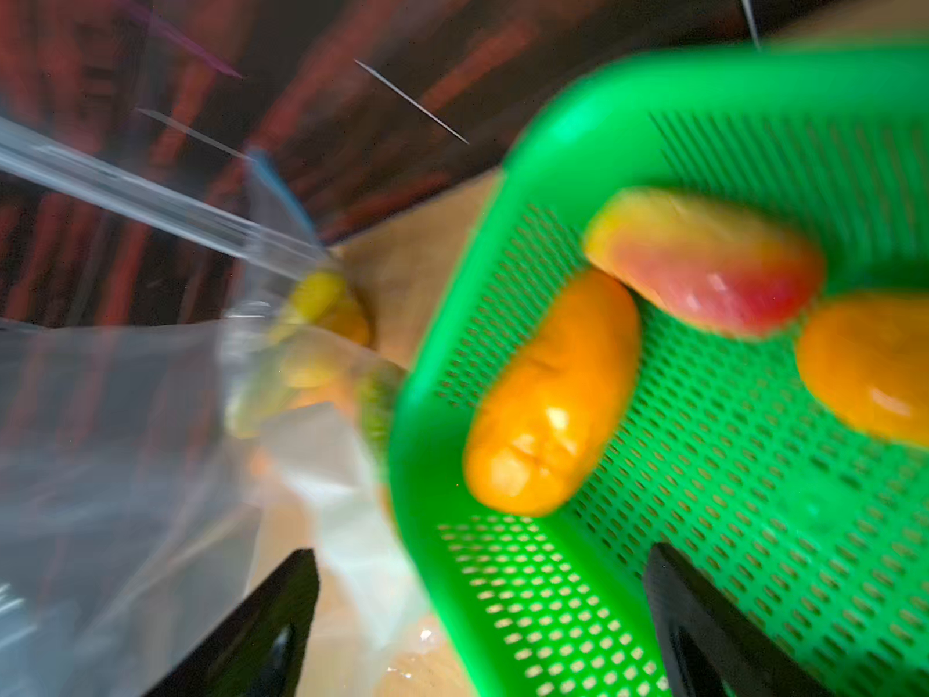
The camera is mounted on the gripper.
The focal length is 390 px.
Input: Is the gripper more to the left than the orange basket mango at 552,398 is? (yes/no)
If something is missing from the image, reply "unknown".
Output: yes
Input: How far is the red-yellow mango from my fingertips? If something is missing from the image, reply "unknown".
Output: roughly 16.4 cm
